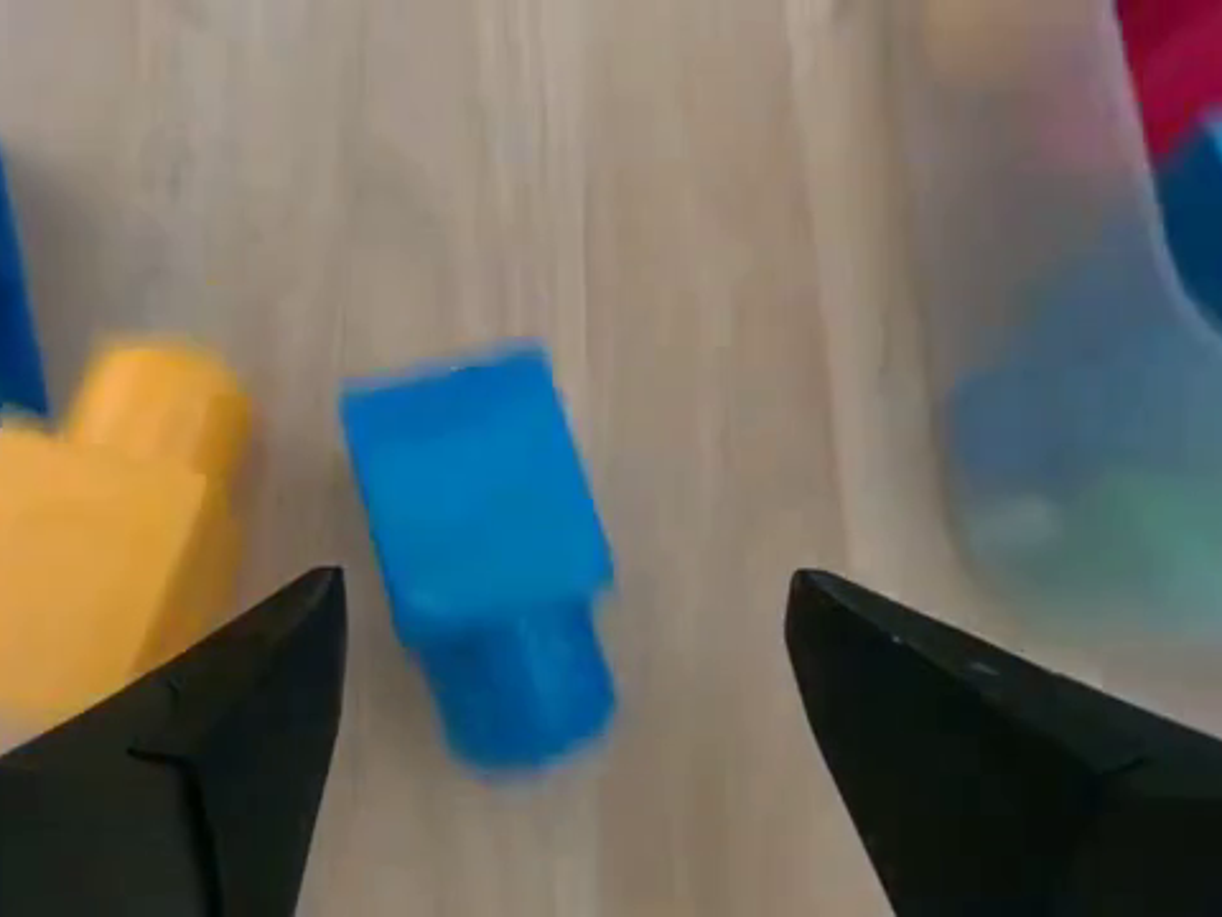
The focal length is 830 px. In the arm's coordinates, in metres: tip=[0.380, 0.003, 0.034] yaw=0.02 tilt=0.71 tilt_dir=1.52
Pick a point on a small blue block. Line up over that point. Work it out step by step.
Small blue block: pixel (479, 543)
Going straight down, the gripper lands at: (577, 602)
Offset right in the image ≈ -0.013 m
Offset up in the image ≈ 0.007 m
Image right, in the arm's axes = (cos(yaw), sin(yaw)) = (cos(0.02), sin(0.02)) = (1.000, 0.020)
Image up, in the arm's axes = (-sin(yaw), cos(yaw)) = (-0.020, 1.000)
Move = offset right · image right + offset up · image up = -0.013 · (1.000, 0.020) + 0.007 · (-0.020, 1.000) = (-0.013, 0.007) m
New position = tip + move = (0.380, 0.003) + (-0.013, 0.007) = (0.367, 0.010) m
Length of the move = √((-0.013)² + 0.007²) = 0.015 m
Lined up before moving (within 0.02 m)? 0.015 < 0.02, so yes
